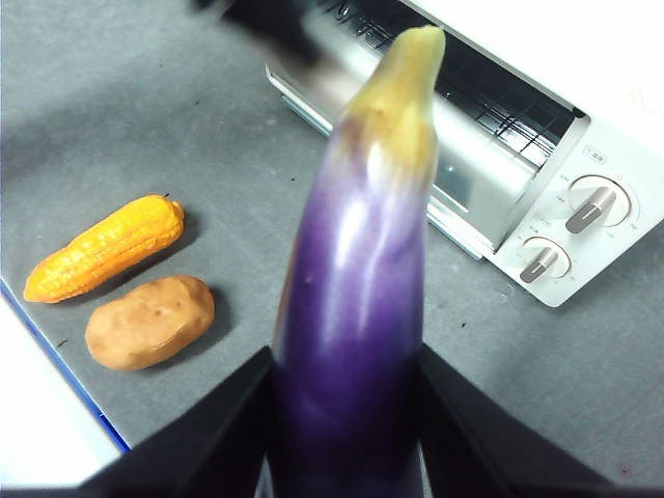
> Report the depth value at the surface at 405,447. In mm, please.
106 millimeters.
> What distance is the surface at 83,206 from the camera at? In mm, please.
445 millimeters.
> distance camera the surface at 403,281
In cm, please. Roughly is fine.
10 centimeters.
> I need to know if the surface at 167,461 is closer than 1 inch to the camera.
No.
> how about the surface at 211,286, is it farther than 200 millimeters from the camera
Yes.
